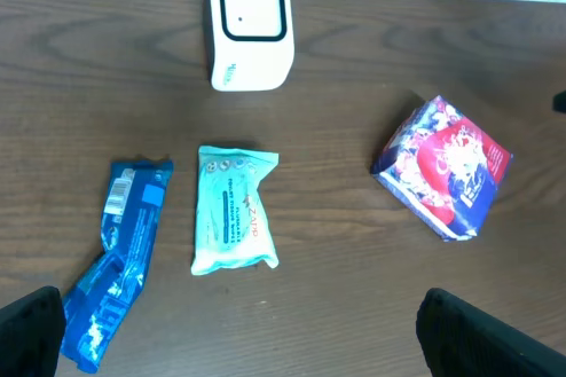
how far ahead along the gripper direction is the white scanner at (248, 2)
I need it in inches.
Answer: 14.0 inches more.
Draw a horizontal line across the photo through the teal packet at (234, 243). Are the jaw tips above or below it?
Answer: In the photo, the jaw tips are below the teal packet at (234, 243).
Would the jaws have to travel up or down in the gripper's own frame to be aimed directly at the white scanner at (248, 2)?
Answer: Go up.
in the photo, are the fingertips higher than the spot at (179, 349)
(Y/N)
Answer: Y.
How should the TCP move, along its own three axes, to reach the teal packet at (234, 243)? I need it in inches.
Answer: Shift 0.2 inches left, 5.2 inches down and 8.2 inches forward.
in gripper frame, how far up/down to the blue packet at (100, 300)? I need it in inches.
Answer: Shift 6.0 inches down.
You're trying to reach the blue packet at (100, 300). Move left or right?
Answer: Left!
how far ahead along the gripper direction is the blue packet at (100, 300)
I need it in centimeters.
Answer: Close to 15.8 centimeters.
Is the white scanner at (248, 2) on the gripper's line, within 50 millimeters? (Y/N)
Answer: N
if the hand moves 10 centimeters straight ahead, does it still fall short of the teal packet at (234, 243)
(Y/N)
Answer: Y
